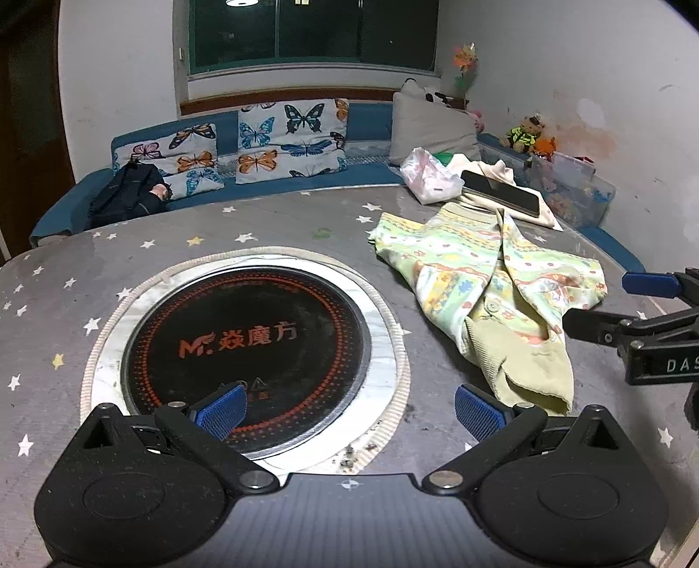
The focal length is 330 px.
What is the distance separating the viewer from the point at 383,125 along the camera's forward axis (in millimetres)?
1725

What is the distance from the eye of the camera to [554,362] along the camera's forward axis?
8.92 inches

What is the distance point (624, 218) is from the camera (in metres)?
1.148

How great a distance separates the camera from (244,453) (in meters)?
0.201

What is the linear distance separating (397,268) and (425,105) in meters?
1.831

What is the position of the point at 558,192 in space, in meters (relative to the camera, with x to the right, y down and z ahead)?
(1.015, -0.566, 1.290)

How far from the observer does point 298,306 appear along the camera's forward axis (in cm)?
32.4

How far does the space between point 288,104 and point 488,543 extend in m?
1.856

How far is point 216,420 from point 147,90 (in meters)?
2.071

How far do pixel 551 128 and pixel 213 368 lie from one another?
2058 millimetres

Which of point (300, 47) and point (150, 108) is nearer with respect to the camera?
point (150, 108)

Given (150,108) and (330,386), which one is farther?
(150,108)

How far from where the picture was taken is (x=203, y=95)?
1.795 meters

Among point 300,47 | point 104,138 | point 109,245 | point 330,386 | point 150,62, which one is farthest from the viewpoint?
point 300,47

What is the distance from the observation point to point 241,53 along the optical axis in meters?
1.802

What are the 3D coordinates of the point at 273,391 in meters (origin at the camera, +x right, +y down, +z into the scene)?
(-0.061, 0.066, 0.247)

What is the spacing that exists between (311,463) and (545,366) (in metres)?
0.192

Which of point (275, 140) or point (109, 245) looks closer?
point (109, 245)

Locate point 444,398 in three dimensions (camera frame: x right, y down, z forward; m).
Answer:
(0.072, 0.070, 0.239)

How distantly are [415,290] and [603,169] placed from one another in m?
1.663

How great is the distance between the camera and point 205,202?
1.330 meters

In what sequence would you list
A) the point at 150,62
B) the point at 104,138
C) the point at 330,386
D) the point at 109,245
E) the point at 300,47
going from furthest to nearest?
the point at 300,47
the point at 104,138
the point at 150,62
the point at 109,245
the point at 330,386

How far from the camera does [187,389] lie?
0.791 ft
